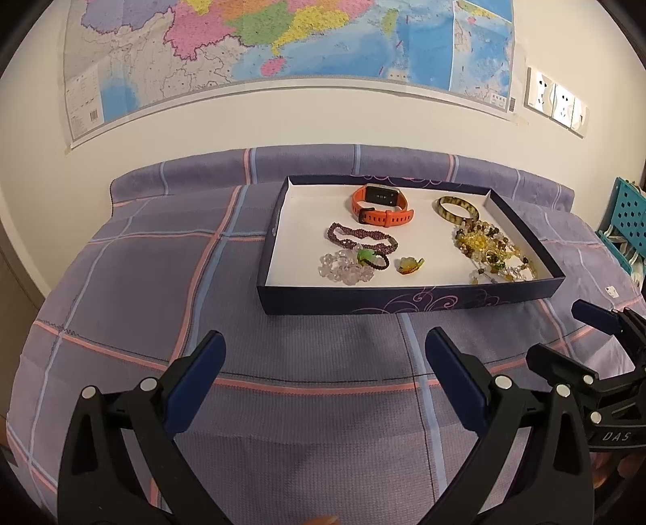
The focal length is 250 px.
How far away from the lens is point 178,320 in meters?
0.170

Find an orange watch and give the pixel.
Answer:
(380, 205)

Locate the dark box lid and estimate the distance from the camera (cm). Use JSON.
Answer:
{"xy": [403, 301], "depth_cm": 17.3}

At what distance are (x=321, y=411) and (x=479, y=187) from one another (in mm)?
343

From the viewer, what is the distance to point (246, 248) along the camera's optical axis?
9.31 inches

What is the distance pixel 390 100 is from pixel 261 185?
0.237 meters

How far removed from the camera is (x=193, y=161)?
0.350 metres

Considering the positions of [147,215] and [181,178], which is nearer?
[147,215]

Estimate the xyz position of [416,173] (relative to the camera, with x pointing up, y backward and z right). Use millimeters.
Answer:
(143, -367, 149)

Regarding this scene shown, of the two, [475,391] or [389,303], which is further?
[389,303]

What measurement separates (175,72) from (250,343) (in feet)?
1.369

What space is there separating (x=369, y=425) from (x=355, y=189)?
26.2 cm

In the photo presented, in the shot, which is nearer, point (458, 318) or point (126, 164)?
point (458, 318)

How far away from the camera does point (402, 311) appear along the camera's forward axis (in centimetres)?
18.1

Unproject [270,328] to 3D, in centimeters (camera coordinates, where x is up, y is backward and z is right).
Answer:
(-4.9, -17.2, -3.9)

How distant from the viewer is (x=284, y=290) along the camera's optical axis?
0.534 feet

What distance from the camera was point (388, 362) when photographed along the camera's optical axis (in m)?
0.153

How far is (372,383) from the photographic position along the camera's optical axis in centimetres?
14.3

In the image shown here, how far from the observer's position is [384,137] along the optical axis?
1.164ft
